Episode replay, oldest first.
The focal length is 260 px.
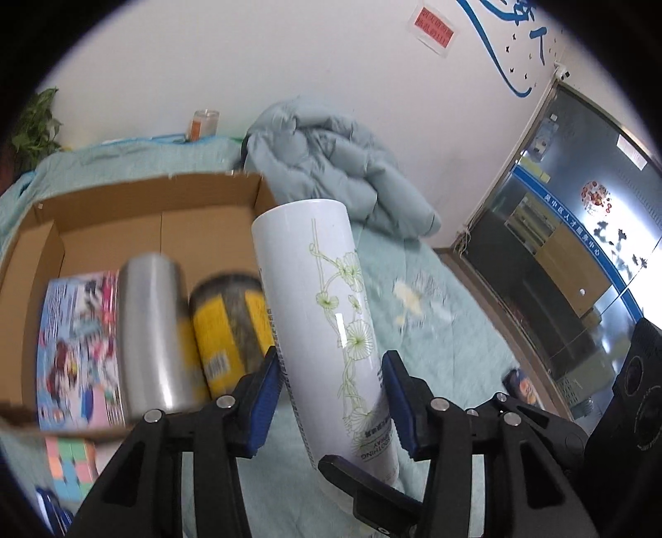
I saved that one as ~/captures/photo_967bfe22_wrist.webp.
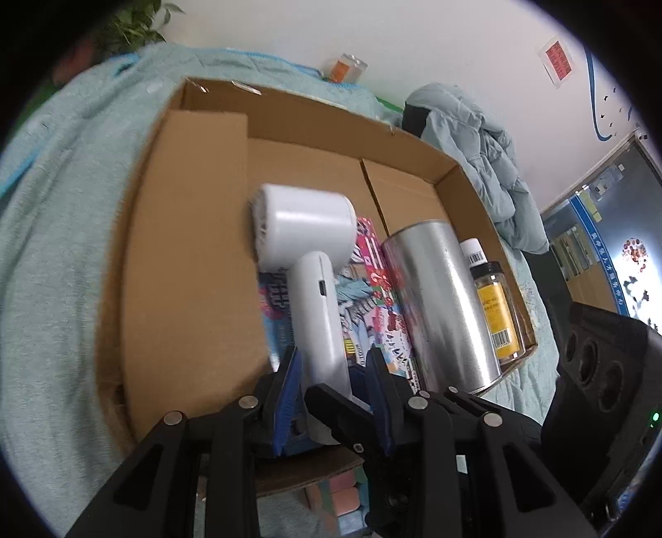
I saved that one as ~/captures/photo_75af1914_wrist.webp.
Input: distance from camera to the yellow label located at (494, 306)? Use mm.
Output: It's about 223mm away.
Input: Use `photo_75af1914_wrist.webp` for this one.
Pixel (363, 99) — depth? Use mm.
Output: About 524mm.
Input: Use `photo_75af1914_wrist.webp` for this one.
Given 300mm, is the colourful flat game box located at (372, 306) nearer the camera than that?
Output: yep
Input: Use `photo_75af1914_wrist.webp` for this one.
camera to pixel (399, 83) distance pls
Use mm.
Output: Roughly 625mm from the viewpoint.
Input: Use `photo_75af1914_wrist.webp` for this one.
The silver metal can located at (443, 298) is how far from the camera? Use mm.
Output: I'd estimate 191mm.
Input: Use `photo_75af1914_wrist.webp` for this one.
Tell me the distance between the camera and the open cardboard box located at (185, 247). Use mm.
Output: Roughly 120mm from the viewpoint.
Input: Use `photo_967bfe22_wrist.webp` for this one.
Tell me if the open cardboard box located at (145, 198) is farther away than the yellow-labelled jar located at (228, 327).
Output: yep
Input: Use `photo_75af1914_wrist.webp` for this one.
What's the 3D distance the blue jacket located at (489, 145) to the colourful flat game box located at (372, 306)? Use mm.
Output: It's about 489mm.
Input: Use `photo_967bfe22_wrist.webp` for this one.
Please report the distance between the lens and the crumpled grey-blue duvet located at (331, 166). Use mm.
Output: Around 457mm.
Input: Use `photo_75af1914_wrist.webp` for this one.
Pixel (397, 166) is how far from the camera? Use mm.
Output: 368mm.
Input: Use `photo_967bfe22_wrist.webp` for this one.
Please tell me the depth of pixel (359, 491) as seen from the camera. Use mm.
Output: Approximately 67mm.
